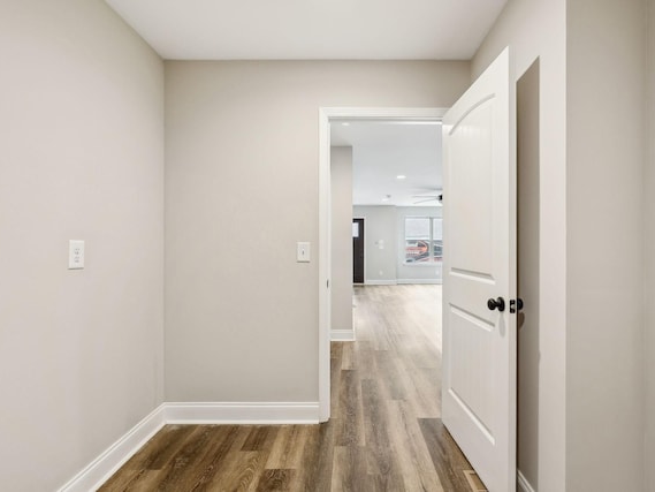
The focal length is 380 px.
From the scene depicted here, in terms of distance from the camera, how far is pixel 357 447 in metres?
2.27

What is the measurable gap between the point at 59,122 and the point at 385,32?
5.80ft

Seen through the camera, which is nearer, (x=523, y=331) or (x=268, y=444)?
(x=523, y=331)

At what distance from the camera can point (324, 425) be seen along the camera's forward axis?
100 inches

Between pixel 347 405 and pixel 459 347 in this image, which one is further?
pixel 347 405

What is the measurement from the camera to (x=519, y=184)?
185 centimetres

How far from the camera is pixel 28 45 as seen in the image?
4.91 feet

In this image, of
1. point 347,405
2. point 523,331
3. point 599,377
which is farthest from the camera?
point 347,405

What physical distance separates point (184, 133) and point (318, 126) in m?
0.92

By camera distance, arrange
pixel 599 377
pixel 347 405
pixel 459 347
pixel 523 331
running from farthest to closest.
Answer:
pixel 347 405
pixel 459 347
pixel 523 331
pixel 599 377

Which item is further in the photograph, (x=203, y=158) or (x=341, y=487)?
(x=203, y=158)

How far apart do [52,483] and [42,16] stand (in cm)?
197

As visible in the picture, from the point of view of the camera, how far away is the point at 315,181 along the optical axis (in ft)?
8.48

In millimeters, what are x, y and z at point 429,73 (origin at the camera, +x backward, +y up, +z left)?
(-2584, 1166, -691)

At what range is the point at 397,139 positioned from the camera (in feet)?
15.1

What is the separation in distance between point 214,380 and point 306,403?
65 cm

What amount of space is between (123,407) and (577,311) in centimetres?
232

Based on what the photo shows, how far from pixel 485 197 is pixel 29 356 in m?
2.12

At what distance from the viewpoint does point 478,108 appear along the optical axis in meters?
1.98

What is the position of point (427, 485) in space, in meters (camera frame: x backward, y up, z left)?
(-1.91, -1.20, -0.50)

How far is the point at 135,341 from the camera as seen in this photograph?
227 centimetres

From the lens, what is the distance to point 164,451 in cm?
224

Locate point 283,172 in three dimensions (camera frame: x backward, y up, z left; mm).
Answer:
(-2593, 501, 298)
